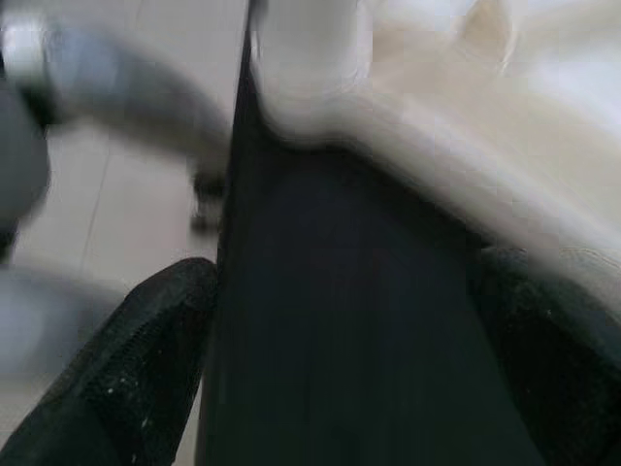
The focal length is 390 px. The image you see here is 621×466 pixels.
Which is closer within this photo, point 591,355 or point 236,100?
point 591,355

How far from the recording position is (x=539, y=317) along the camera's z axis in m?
0.071

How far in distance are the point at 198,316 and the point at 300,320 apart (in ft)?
0.347

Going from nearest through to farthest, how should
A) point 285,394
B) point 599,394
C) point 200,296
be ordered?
point 599,394
point 200,296
point 285,394

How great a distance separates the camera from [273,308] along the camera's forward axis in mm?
185

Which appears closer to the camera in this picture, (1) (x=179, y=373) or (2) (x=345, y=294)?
(1) (x=179, y=373)

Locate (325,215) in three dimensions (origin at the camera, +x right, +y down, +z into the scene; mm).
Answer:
(7, -6, 200)

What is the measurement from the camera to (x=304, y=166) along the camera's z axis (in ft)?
0.671

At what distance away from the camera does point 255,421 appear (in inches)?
6.67

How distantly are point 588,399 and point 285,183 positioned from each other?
6.29 inches

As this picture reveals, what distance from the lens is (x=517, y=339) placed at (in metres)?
0.078

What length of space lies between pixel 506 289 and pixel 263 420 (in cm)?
12.9

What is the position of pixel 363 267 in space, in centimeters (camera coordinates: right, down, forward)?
(2.5, 2.0, 19.2)

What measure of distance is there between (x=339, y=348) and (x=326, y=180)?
8.3cm

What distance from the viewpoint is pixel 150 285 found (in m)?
0.079

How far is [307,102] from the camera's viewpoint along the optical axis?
0.195 meters

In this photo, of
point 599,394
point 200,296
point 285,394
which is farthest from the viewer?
point 285,394

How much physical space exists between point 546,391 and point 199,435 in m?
0.144

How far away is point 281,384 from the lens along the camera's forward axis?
17.4 cm

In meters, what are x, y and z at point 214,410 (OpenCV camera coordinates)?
(-0.042, 0.079, 0.170)

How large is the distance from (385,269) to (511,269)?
0.111 m

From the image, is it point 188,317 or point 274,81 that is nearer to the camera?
point 188,317

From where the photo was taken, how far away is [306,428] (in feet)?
0.556
